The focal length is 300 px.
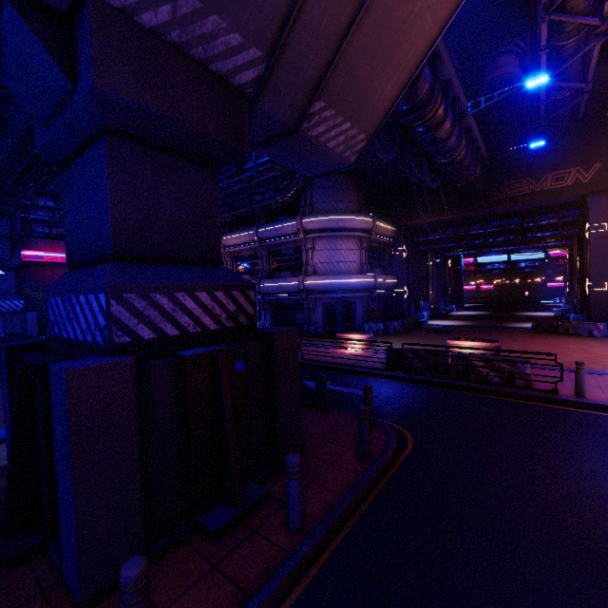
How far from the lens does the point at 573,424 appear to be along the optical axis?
25.6ft

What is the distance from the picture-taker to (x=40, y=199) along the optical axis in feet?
79.4

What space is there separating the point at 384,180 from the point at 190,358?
25.7m

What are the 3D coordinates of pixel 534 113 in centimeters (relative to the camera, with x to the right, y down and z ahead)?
(1646, -1361, 2172)

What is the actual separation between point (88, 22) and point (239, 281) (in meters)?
4.09

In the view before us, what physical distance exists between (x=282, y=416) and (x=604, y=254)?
24.8 m

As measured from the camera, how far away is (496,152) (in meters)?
21.8

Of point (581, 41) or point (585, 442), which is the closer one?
point (585, 442)

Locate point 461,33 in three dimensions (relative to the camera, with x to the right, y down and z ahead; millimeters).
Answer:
(9713, -16698, 18781)

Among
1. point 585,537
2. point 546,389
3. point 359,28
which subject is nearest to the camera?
point 585,537

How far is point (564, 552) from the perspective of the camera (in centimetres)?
410

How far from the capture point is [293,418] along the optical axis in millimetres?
6297

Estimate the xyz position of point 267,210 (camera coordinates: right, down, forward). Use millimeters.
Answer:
(-3241, -8292, 26938)

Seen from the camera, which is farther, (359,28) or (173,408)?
(359,28)

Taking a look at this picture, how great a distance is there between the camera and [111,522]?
3.62 m

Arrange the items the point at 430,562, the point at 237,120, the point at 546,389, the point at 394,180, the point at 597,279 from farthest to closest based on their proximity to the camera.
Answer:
the point at 394,180
the point at 597,279
the point at 546,389
the point at 237,120
the point at 430,562

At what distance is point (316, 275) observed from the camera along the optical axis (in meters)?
23.2

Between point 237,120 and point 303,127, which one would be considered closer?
point 237,120

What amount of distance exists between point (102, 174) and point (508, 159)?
1067 inches

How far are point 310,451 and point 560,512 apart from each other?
4299mm

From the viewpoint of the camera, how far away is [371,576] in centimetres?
387

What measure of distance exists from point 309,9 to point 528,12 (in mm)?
20632

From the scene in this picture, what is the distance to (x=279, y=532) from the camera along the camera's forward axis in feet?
14.4
